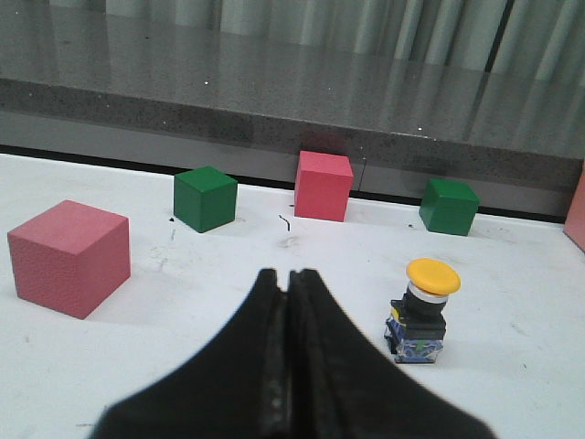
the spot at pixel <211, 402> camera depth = 61 mm.
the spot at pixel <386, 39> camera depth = 1150 mm.
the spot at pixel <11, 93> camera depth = 535 mm.
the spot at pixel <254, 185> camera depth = 594 mm.
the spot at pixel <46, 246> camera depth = 315 mm.
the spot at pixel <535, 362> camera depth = 364 mm.
